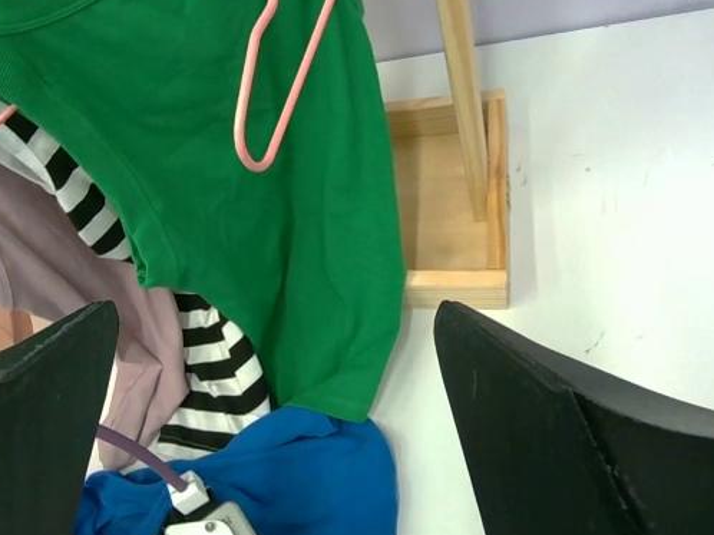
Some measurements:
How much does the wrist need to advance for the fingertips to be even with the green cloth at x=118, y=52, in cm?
About 22.7 cm

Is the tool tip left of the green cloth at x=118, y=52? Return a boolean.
False

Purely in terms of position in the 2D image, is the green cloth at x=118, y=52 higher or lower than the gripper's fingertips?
Higher

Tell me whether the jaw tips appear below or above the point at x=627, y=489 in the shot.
Above

